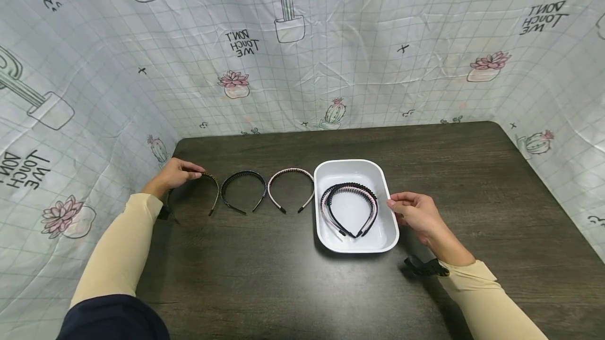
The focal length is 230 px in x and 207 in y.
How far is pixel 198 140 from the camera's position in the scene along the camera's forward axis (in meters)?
0.753

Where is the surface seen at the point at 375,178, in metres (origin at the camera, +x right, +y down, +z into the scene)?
(0.203, 0.025, 0.561)

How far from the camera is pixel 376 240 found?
0.497 metres

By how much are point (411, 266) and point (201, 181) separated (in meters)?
0.565

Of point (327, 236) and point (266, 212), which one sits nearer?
point (327, 236)

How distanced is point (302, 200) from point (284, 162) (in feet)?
0.475

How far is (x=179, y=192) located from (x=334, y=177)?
0.427 metres

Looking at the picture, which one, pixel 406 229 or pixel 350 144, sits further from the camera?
pixel 350 144

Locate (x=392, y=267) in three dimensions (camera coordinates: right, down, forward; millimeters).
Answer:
(207, 227, 476)

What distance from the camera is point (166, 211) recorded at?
54.1cm

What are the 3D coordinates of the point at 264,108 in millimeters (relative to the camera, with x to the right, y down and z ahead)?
(-83, -194, 654)

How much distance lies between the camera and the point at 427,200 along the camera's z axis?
44.3cm

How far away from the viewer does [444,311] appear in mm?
425

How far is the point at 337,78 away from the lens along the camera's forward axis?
57.2 cm

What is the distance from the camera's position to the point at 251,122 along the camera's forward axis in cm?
70.2

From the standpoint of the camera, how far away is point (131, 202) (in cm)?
44.2

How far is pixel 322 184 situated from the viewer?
0.587 m

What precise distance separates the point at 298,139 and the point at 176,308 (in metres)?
0.549

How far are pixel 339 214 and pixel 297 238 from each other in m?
0.116

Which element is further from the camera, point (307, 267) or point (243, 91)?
point (243, 91)

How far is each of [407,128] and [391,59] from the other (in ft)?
0.862

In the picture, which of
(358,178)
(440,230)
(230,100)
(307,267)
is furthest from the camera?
(230,100)

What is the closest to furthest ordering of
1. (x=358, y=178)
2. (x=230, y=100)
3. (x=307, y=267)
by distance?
1. (x=307, y=267)
2. (x=358, y=178)
3. (x=230, y=100)
